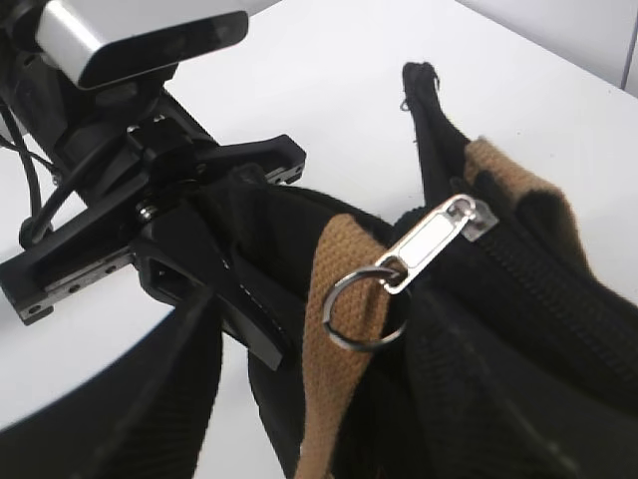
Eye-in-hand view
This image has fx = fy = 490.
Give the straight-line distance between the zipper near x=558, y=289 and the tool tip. Looks like 5.5 cm.
